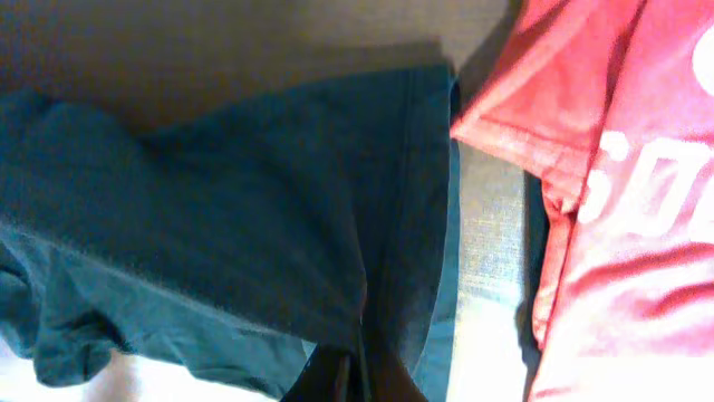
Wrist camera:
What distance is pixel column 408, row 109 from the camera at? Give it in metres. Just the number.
0.248
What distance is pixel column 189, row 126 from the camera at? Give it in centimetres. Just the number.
31.2
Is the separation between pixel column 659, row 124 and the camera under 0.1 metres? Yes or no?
No
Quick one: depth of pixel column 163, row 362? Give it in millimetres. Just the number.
426
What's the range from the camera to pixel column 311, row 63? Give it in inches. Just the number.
10.6
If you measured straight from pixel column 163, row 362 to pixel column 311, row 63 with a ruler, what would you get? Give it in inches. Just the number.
15.2
